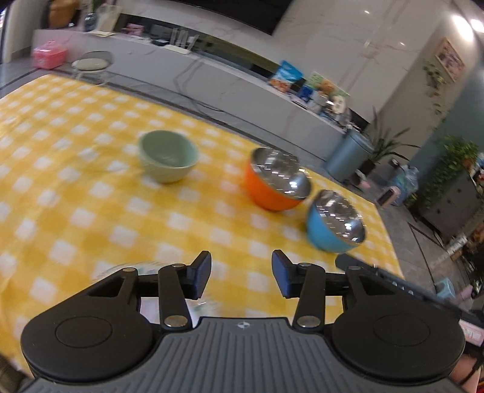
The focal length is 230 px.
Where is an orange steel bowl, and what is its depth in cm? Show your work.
Position in the image: (273, 175)
Endpoints: (245, 171), (310, 192)
Span in the image = √((310 - 245)² + (192 - 171)²) = 68 px
True span ≈ 11.9 cm
Depth = focal length × true span / span in the image = 230 × 11.9 / 68 = 40.2 cm
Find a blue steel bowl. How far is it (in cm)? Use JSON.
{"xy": [326, 231], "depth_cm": 34.1}
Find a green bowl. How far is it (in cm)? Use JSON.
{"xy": [168, 156], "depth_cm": 35.3}
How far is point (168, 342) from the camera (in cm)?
5.0
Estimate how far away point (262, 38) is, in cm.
138.8
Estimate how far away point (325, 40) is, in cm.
133.9
